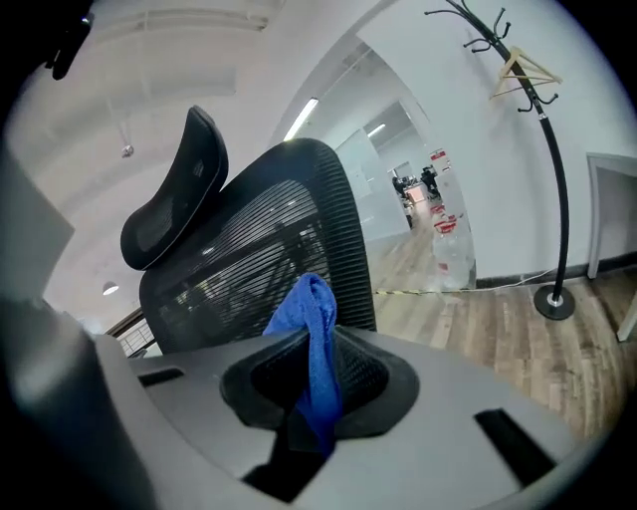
camera depth of the chair located at (x=259, y=248): 17.0cm
nearer to lens (the blue cloth located at (x=310, y=308) / pixel (x=435, y=280)): The blue cloth located at (x=310, y=308)
viewer distance to pixel (x=249, y=182): 16.1cm
pixel (x=203, y=288) range from camera: 18.9cm
pixel (x=383, y=186) distance from the blue cloth located at (x=310, y=308): 335.2cm
